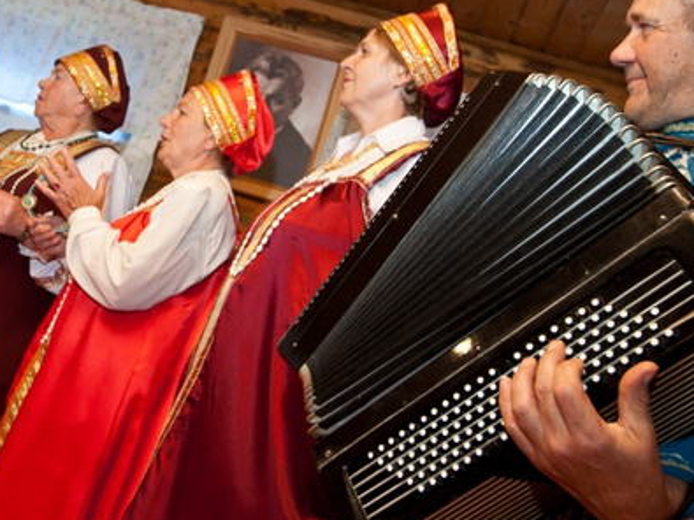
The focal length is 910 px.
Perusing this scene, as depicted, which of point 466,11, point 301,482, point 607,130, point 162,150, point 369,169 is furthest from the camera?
point 466,11

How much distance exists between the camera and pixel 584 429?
0.96m

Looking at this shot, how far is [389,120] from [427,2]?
8.64 ft

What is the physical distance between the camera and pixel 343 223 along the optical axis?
181 centimetres

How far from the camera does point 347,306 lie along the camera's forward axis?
130 centimetres

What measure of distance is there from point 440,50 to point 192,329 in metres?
0.86

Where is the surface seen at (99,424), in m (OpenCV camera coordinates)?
(-0.55, 0.37, 1.97)

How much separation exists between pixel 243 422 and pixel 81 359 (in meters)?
0.60

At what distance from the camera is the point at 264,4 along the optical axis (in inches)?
188

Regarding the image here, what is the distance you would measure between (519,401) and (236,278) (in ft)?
2.90

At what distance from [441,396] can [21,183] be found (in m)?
1.70

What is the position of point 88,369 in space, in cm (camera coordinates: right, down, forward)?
(-59, 25, 202)

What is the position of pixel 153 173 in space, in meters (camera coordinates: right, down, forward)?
(-1.03, -0.46, 4.74)

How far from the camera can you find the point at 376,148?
1.96 meters

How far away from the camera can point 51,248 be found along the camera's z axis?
235cm

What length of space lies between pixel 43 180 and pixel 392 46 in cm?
98

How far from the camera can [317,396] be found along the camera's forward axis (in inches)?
50.4

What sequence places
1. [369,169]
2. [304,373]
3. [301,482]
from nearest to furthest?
1. [304,373]
2. [301,482]
3. [369,169]

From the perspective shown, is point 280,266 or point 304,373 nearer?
point 304,373

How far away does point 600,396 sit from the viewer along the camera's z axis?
3.28 ft

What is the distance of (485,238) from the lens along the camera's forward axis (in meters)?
1.15

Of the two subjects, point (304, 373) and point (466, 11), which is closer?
point (304, 373)

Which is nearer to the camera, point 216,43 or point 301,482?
point 301,482
